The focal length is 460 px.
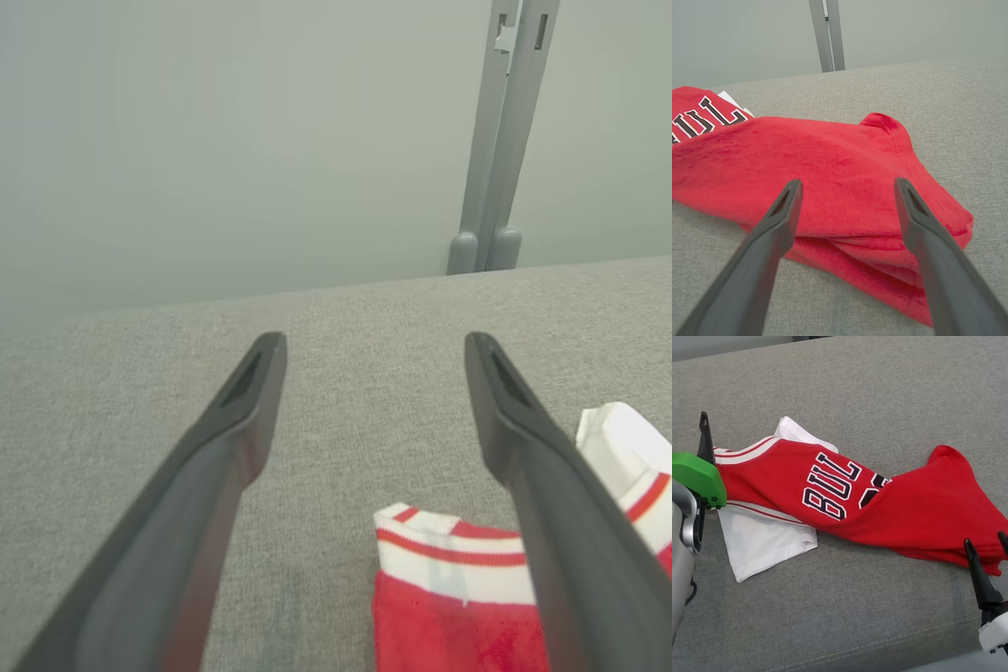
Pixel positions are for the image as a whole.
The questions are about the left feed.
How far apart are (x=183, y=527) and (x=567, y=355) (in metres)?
0.255

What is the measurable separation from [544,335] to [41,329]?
1.089 feet

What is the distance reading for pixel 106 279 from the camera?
1.962 feet

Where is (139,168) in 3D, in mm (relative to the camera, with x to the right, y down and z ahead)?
(-220, -188, 514)

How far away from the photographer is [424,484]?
8.07 inches

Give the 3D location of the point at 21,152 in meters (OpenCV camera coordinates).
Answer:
(-0.335, -0.196, 0.486)

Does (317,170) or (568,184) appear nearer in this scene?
(317,170)

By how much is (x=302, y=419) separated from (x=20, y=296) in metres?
0.540

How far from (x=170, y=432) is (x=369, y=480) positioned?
0.104m

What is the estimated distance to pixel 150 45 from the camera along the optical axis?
1.438 feet

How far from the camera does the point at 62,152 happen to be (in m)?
0.491

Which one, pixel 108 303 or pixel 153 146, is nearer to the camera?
pixel 153 146

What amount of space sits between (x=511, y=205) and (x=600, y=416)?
18.42 inches

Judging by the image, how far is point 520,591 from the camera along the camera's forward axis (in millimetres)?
125

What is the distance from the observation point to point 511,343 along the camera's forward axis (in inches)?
10.88

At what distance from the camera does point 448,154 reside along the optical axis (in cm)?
54.8

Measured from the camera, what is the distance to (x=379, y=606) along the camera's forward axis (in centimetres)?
12.8

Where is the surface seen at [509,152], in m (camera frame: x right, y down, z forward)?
(0.220, -0.234, 0.562)

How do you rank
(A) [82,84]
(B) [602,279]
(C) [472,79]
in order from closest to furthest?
(B) [602,279], (A) [82,84], (C) [472,79]

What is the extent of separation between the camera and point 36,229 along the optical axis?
0.543 meters

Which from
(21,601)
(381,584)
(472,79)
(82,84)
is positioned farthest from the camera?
(472,79)

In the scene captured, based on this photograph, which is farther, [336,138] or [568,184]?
[568,184]

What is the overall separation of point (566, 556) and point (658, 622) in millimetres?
13
